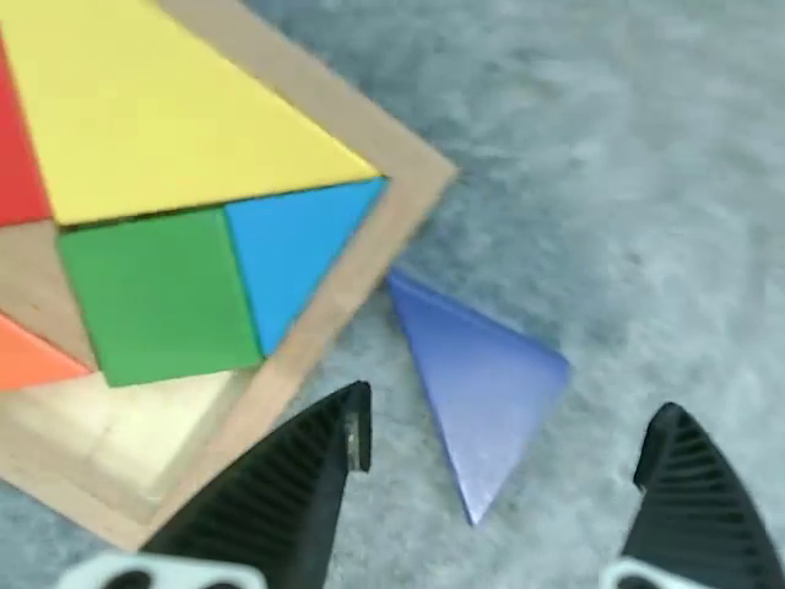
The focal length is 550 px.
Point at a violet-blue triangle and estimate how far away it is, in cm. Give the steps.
Position in the image: (485, 374)
Opposite edges: (428, 399), (558, 354)
Span in the image = sqrt((558 - 428)^2 + (399 - 354)^2) = 138 px
True span ≈ 3.2 cm
Depth = focal length * true span / span in the image = 550 * 3.2 / 138 = 12.8 cm
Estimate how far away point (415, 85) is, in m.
0.121
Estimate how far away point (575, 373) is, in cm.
13.5
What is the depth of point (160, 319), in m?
0.120
